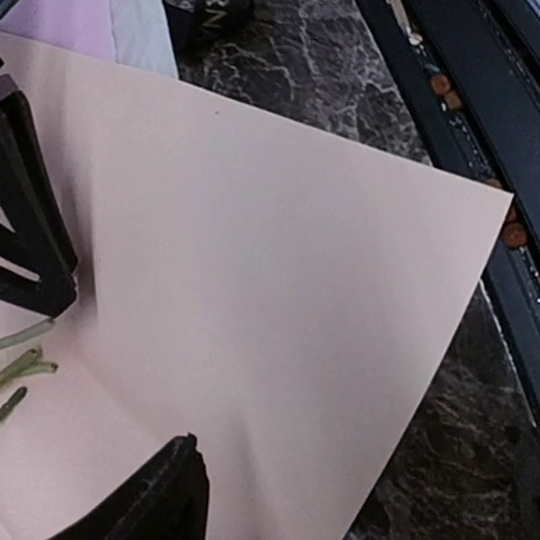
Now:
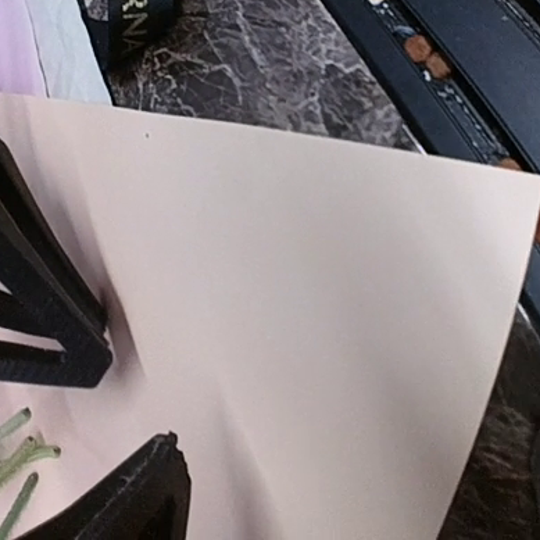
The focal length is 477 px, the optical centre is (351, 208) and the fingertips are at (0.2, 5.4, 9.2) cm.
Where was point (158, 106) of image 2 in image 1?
[220, 89]
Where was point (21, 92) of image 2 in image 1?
[89, 53]
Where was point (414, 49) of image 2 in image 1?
[437, 84]
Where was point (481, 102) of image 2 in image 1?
[481, 133]
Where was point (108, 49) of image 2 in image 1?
[188, 34]
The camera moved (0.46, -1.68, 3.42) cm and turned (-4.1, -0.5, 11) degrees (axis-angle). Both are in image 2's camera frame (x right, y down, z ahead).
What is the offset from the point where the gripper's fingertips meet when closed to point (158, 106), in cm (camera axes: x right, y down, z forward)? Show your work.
Same point in image 1: (220, 89)
Lens distortion: too large to triangulate
Depth by eye ≈ 16.5 cm
Right of the camera ≈ -7.2 cm
Down from the camera ≈ -3.8 cm
From the fingertips = (right, down, depth) - fingertips = (-7.2, -3.8, 16.5) - (0.2, 5.4, 9.2) = (-7.4, -9.2, 7.3) cm
If I closed now, would that point be between the fingertips? no
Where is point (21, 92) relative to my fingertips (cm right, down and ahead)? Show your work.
Same point in image 1: (89, 53)
Lens distortion: too large to triangulate
Depth by eye ≈ 20.7 cm
Right of the camera ≈ -17.6 cm
Down from the camera ≈ -6.2 cm
From the fingertips = (right, down, depth) - fingertips = (-17.6, -6.2, 20.7) - (0.2, 5.4, 9.2) = (-17.8, -11.6, 11.5) cm
If I closed now, would that point be between the fingertips? no
